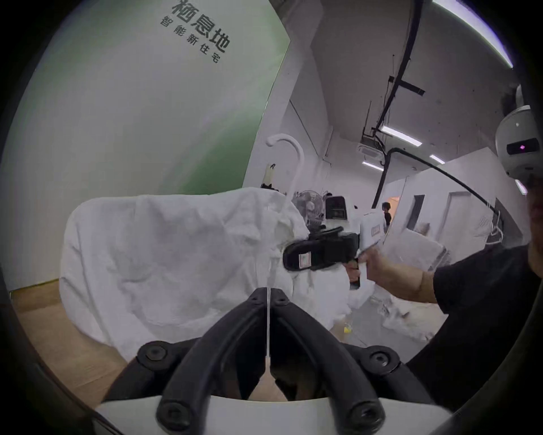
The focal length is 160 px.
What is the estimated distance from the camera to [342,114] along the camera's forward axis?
578.7cm

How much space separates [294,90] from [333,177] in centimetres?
496.4

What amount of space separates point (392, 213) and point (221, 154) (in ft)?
20.299

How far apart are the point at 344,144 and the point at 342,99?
2.565 meters

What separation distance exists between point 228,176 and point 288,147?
398.9cm

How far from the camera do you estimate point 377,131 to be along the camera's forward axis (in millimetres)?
3756

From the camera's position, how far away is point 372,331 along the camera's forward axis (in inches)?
51.68

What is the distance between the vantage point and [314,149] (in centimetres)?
661.3

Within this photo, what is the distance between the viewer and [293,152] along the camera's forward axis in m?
4.709

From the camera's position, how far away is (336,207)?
243 millimetres

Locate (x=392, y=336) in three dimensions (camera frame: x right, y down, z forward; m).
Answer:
(1.397, 1.368, 1.178)

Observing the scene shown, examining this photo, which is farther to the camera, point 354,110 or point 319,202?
point 354,110

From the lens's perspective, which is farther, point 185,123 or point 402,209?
point 402,209

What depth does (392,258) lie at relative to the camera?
340.8 cm

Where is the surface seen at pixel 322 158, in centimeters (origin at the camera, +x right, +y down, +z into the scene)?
(262.2, -308.6, 770.0)

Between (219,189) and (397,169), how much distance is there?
23.655 feet

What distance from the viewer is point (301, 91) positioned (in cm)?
358.5

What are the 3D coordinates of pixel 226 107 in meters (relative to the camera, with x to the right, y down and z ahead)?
(-0.187, -0.462, 0.554)

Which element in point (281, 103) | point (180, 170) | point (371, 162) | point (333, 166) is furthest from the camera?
point (333, 166)

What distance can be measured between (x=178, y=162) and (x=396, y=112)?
689.6cm

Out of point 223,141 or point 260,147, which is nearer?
point 223,141

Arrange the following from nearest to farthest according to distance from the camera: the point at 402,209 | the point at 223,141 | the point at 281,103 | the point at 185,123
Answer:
the point at 185,123, the point at 223,141, the point at 281,103, the point at 402,209

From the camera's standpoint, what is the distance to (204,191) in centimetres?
64.1
